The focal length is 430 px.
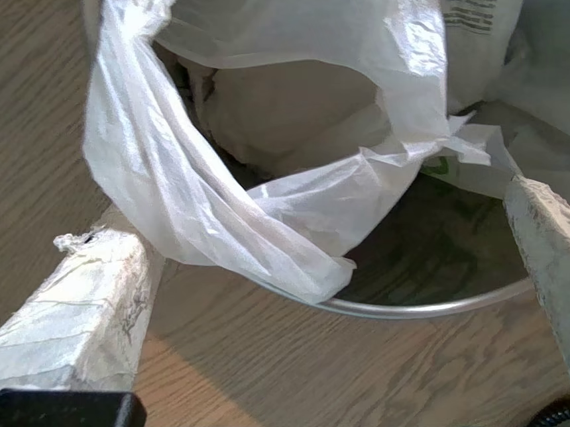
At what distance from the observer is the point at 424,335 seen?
564mm

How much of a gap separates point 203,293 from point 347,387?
23.9cm

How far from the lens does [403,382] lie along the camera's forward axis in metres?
0.578

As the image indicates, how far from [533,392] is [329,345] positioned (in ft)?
0.972

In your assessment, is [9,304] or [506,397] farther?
[506,397]

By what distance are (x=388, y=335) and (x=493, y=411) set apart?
0.204 metres

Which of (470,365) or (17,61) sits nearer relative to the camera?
(17,61)

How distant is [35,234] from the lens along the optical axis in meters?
0.453

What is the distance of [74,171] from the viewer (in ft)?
1.448

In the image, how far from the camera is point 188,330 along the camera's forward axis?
20.35 inches

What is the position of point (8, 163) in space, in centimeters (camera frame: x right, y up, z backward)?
(-26.9, 4.9, -43.2)

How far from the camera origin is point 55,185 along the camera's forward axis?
443mm

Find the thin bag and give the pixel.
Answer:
[254, 192]

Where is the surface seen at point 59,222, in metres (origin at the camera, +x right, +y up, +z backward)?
(-0.232, -0.010, -0.454)

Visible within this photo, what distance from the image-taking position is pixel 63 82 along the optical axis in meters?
0.418

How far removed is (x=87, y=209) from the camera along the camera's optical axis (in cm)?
45.3
